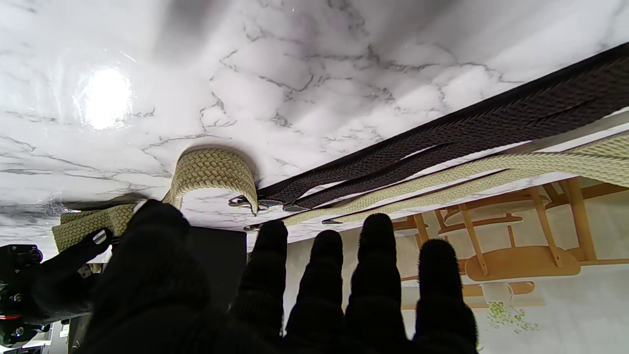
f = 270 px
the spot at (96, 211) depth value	305 mm
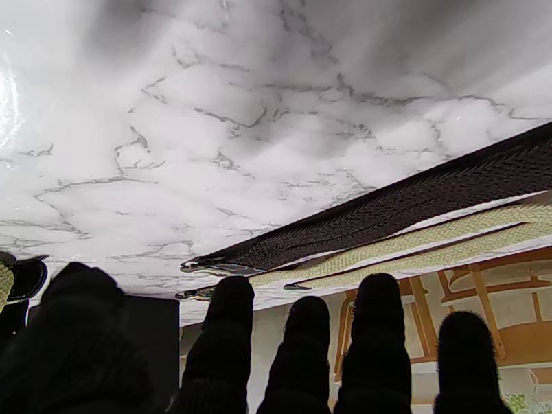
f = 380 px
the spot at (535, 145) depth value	179 mm
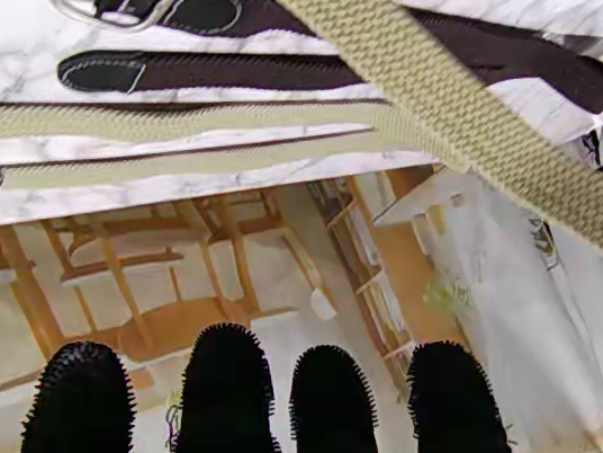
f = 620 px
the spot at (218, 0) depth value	273 mm
